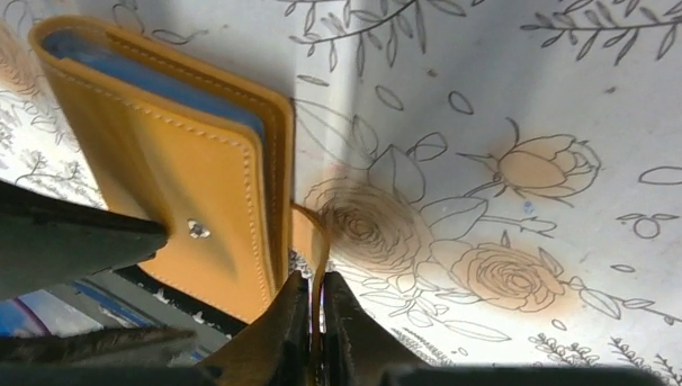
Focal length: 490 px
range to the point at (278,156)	130 millimeters
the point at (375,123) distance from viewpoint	114 millimeters
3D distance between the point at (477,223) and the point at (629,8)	58 millimeters
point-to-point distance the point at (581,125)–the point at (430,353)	110 millimeters
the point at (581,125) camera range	92 millimeters
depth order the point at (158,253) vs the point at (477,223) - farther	the point at (158,253)
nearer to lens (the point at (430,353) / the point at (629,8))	the point at (629,8)
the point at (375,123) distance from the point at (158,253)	112 millimeters
